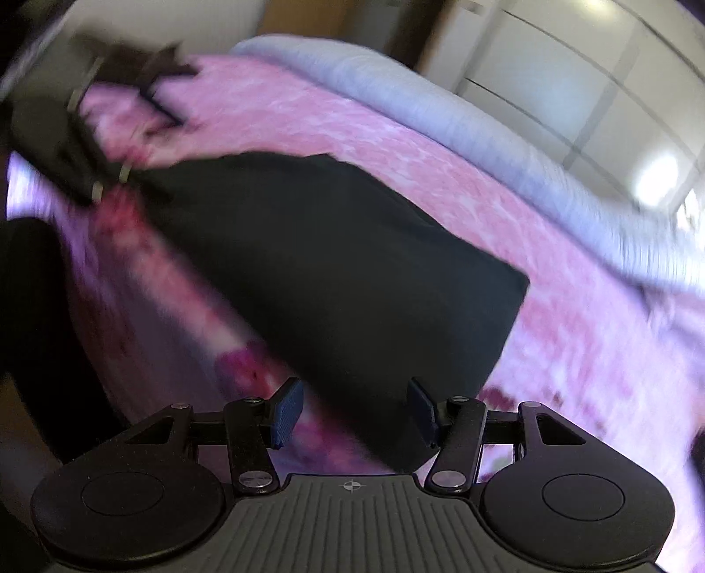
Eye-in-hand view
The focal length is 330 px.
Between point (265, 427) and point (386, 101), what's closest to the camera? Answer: point (265, 427)
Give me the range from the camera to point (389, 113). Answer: around 75.7 cm
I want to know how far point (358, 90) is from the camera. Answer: around 76.1 cm
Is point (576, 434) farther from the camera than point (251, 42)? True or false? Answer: false
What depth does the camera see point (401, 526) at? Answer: around 4.4 cm
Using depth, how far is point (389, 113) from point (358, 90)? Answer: around 11.7 cm
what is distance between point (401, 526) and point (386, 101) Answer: around 91.1 cm
